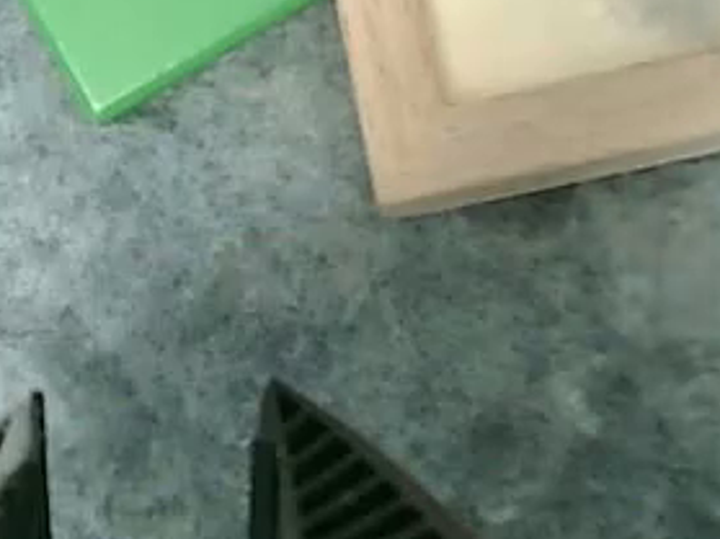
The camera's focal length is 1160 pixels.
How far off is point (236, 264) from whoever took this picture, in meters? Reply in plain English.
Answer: Approximately 0.146 metres.
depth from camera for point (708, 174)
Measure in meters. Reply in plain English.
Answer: Approximately 0.144 metres.
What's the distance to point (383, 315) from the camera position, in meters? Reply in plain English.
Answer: Point (383, 315) sits about 0.144 metres away.
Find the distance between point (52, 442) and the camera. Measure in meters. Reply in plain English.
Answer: It's about 0.144 metres away.
